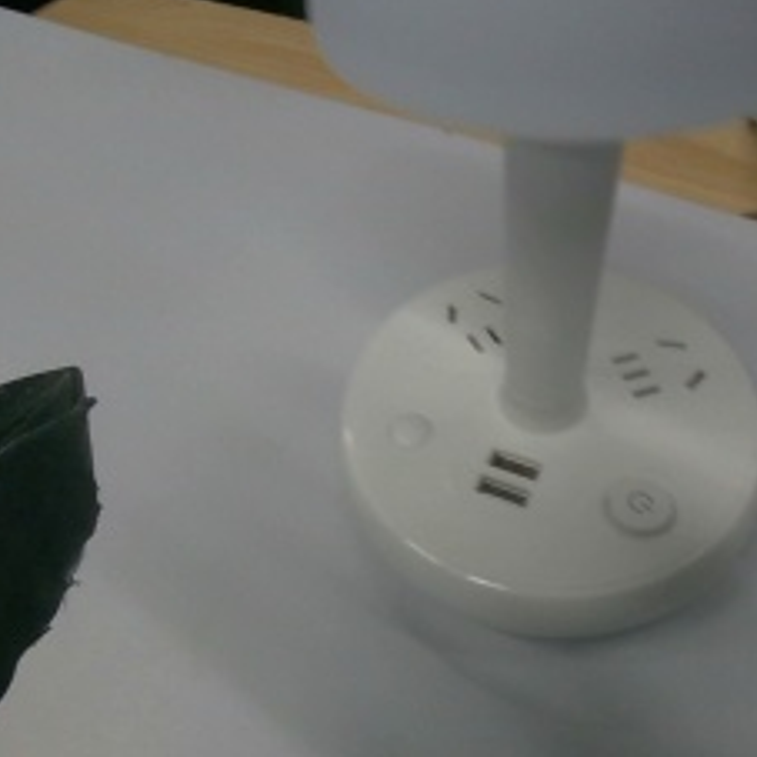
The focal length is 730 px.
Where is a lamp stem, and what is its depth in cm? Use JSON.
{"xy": [565, 178], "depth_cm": 13.8}
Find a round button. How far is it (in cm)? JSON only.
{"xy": [638, 498], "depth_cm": 17.9}
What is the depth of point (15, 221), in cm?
34.5
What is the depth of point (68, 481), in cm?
7.9
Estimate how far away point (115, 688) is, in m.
0.197
